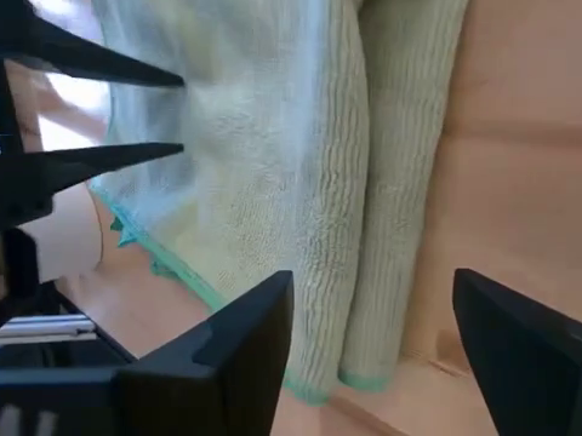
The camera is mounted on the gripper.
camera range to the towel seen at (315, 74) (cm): 12.5
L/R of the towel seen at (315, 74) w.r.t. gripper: left
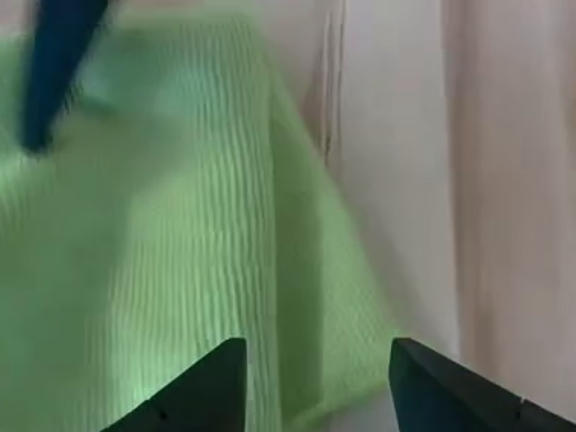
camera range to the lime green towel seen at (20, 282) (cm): 14.5
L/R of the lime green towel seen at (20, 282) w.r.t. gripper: left
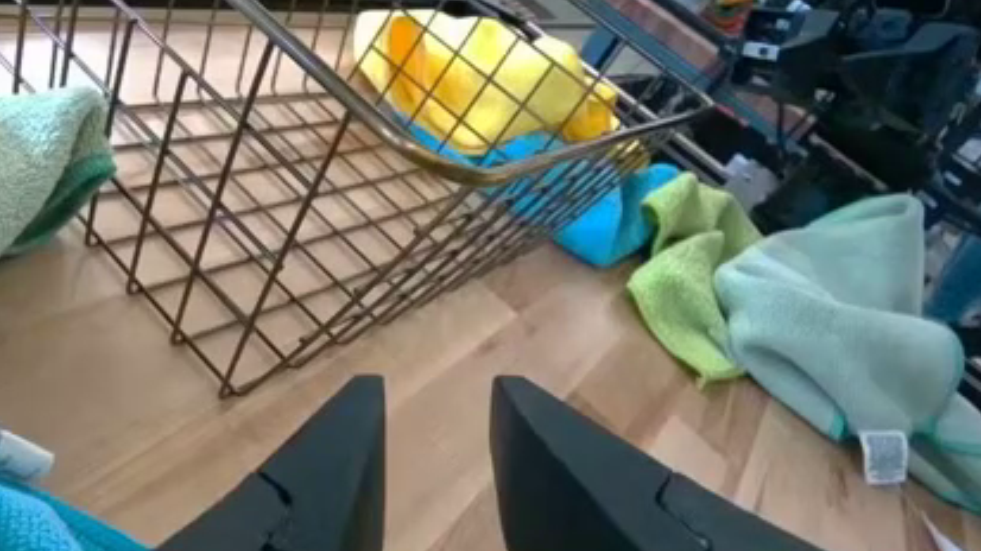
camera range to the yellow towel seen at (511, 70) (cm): 48.6
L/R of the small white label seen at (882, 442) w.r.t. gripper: right
